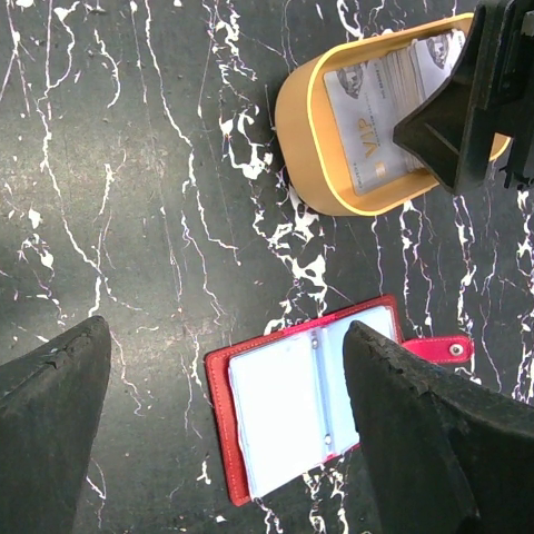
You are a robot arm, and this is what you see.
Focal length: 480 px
Question: teleop check: sideways distance from claw to the red card holder seen at x=448, y=349?
Answer: right by 168 millimetres

Question: What advance is still needed to bring the fingertips level with the red card holder seen at x=448, y=349?
Answer: 107 millimetres

